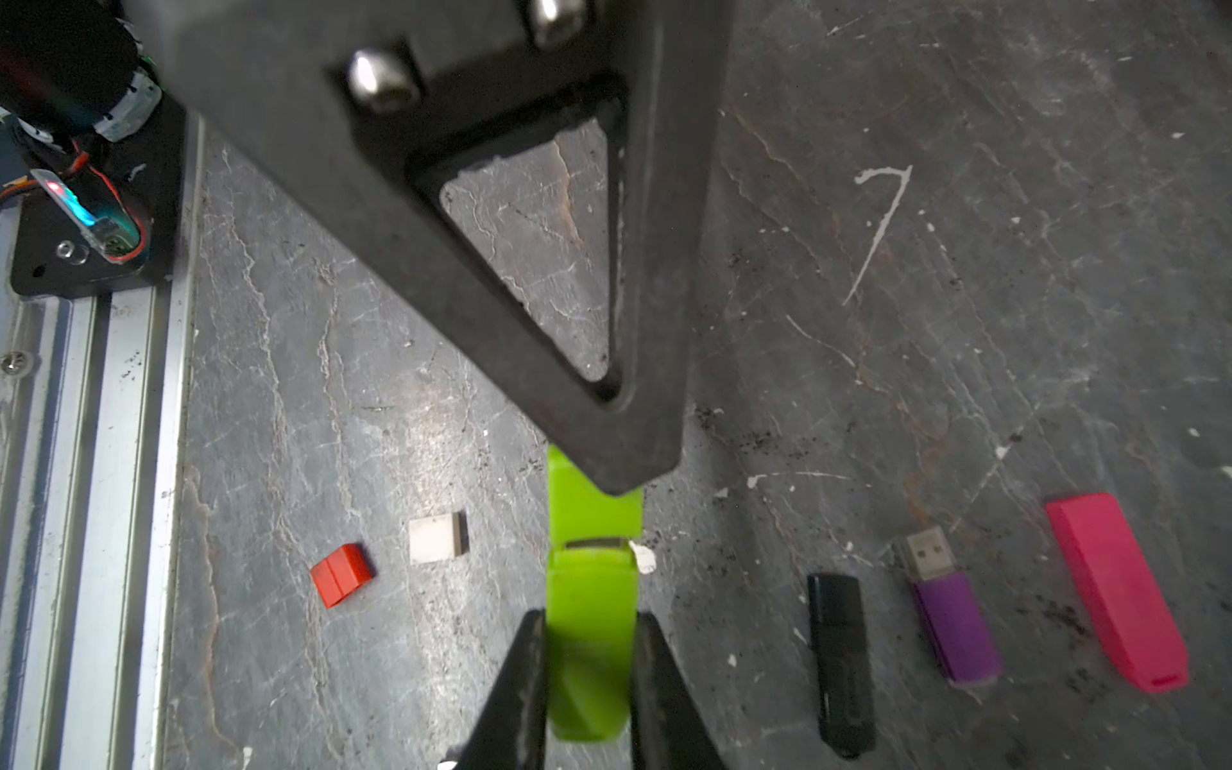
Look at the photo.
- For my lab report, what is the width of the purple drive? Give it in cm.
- 1.9 cm
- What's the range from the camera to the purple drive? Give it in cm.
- 15.0 cm
